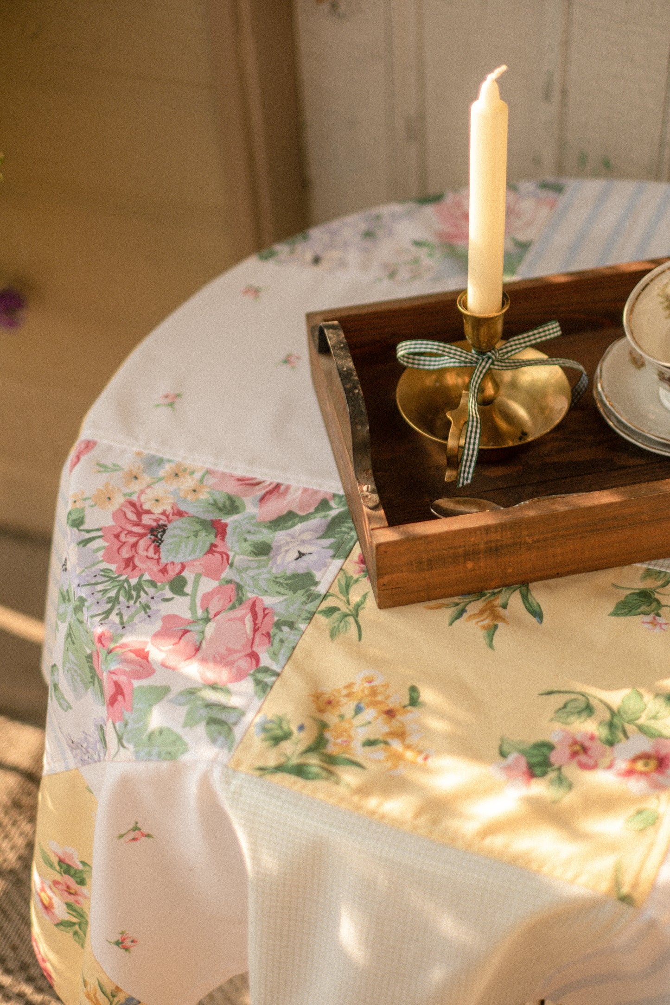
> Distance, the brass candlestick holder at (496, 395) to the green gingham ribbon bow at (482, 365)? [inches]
1.7in
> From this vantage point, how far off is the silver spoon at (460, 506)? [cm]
79.0cm
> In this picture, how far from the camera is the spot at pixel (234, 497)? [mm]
869mm
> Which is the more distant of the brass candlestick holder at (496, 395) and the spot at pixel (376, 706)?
The brass candlestick holder at (496, 395)
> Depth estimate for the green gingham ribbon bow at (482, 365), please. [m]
0.801m
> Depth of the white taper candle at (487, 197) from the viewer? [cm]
74.2cm
